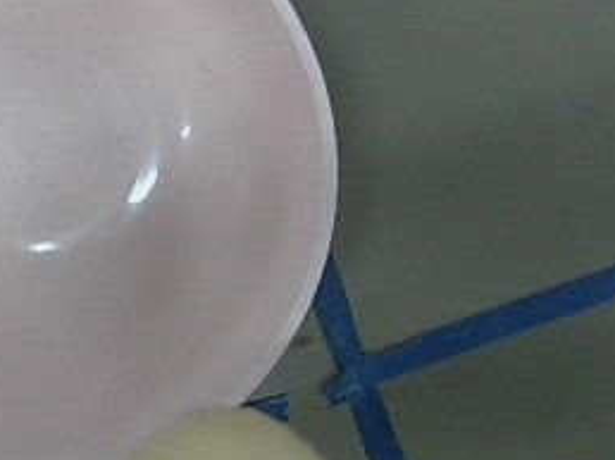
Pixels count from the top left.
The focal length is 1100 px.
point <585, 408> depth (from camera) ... 0.352 m
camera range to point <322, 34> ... 0.316 m
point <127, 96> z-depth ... 0.300 m
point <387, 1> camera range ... 0.317 m
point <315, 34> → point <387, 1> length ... 0.022 m
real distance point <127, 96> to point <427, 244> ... 0.100 m
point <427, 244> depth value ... 0.334 m
